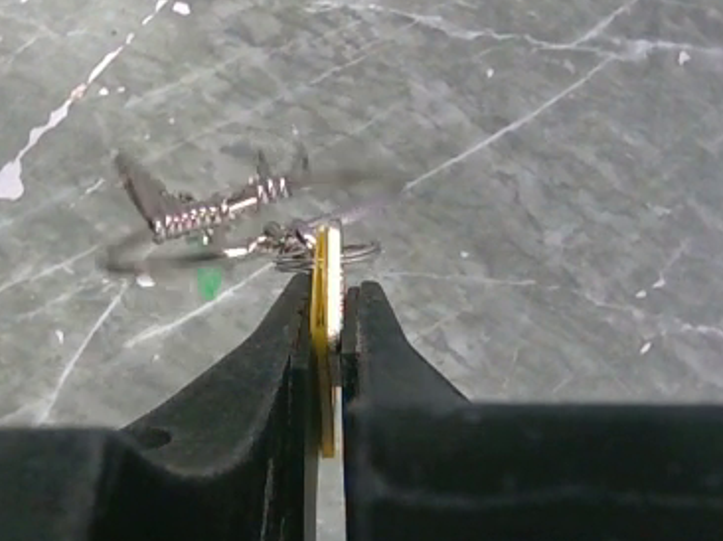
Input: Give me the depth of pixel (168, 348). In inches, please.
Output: 15.2 inches
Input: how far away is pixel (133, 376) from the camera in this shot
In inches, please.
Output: 15.0 inches
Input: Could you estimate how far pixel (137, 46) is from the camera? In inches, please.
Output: 15.3 inches
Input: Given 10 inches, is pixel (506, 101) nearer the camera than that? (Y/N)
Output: N
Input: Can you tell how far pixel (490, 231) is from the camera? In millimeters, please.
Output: 441 millimeters
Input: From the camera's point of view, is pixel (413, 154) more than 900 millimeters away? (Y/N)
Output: N
